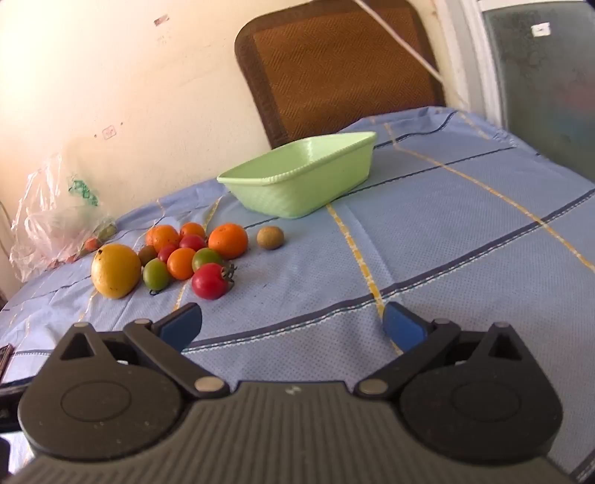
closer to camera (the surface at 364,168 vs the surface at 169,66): surface at 364,168
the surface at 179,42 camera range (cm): 41.1
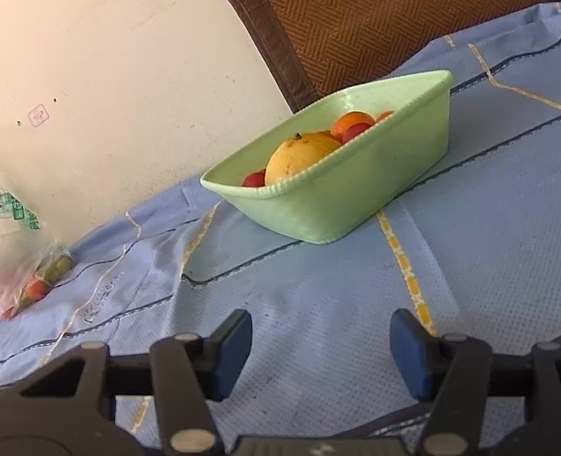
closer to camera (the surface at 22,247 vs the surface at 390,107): surface at 390,107
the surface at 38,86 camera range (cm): 51.2
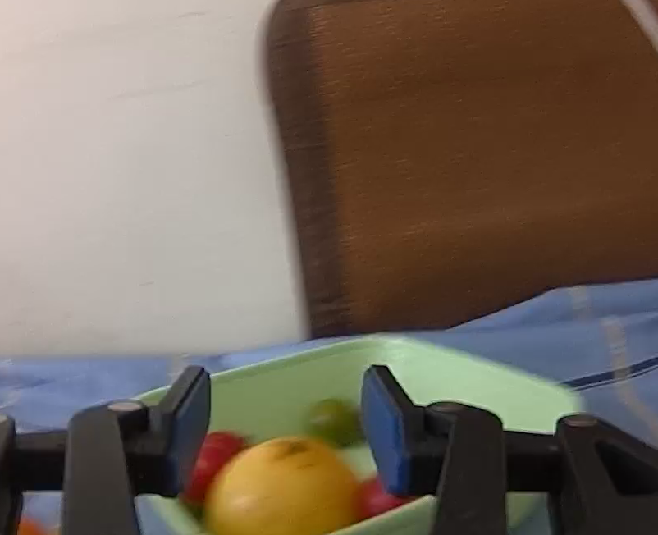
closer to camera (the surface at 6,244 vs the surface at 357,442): surface at 357,442
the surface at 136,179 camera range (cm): 46.0
